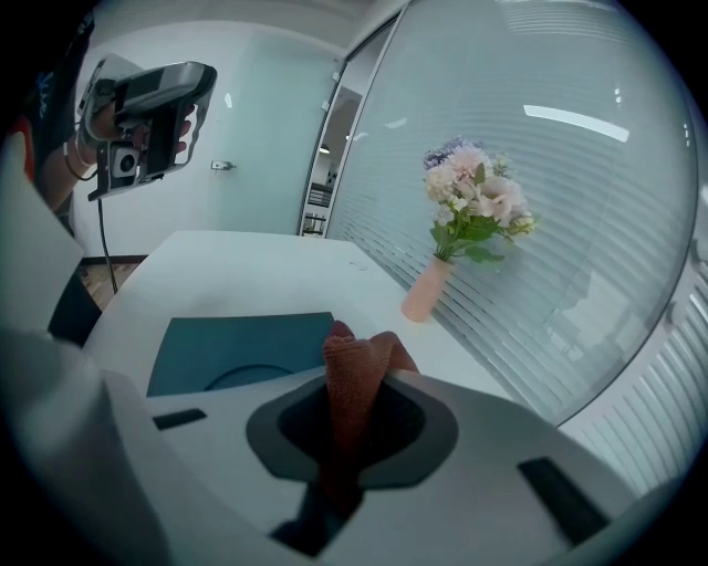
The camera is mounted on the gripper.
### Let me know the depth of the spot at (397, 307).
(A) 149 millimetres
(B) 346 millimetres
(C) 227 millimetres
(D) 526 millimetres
B

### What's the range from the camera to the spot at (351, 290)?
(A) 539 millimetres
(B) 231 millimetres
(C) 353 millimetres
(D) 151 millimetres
C

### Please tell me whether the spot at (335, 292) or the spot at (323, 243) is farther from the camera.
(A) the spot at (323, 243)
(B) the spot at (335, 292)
A

